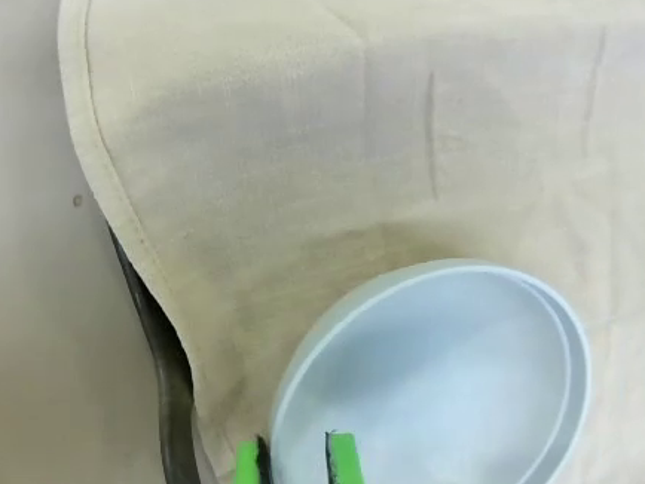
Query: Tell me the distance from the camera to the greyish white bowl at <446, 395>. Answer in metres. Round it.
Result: 0.17 m
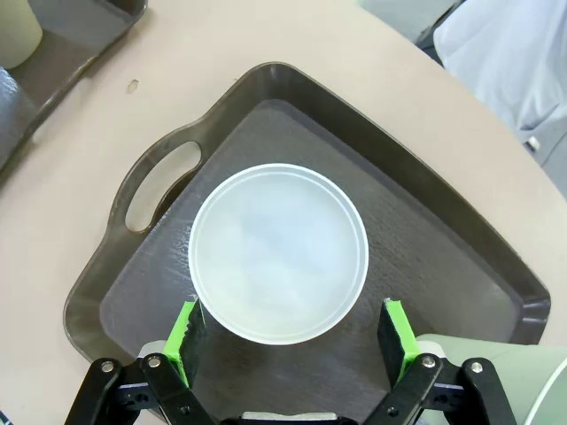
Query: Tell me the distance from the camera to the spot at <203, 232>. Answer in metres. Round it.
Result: 0.20 m
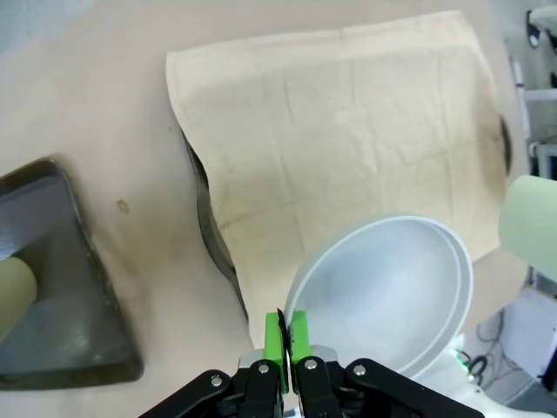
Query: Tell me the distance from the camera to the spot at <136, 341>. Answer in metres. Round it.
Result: 0.35 m
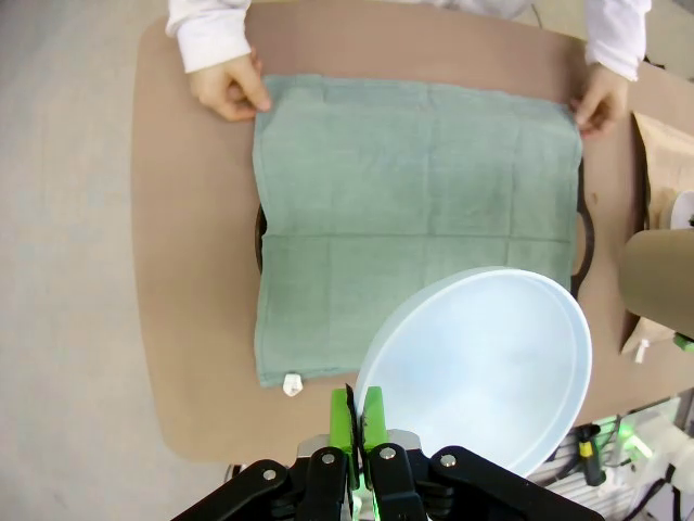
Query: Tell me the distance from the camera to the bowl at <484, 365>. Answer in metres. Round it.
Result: 0.18 m
